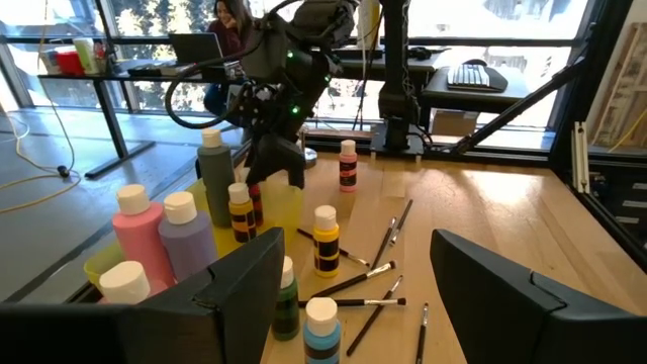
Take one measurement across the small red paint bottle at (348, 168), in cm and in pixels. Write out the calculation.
Real size ≈ 10.4 cm
Opposite edges: (348, 140), (348, 191)
Size in the image = 191 - 140 = 51 px
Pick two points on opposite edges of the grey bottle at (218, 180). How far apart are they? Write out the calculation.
Real size ≈ 16.4 cm
Opposite edges: (209, 129), (227, 227)
Size in the image = sqrt((227 - 209)^2 + (227 - 129)^2) = 100 px
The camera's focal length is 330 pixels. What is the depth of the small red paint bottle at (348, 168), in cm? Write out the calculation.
Depth = focal length * real size / size in the image = 330 * 10.4 / 51 = 67.3 cm
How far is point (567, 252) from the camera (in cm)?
49.1
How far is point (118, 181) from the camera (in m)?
2.487
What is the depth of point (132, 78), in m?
2.076
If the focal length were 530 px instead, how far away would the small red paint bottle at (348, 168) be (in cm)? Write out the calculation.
Depth = focal length * real size / size in the image = 530 * 10.4 / 51 = 108.1 cm
